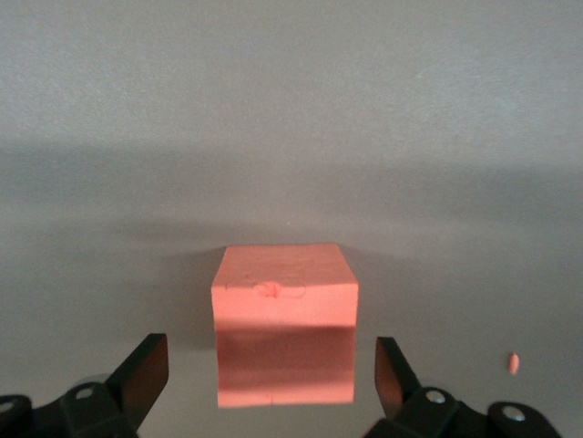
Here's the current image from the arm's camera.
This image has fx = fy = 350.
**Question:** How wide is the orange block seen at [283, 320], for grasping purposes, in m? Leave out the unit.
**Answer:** 0.060

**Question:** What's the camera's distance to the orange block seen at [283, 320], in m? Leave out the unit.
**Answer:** 0.148

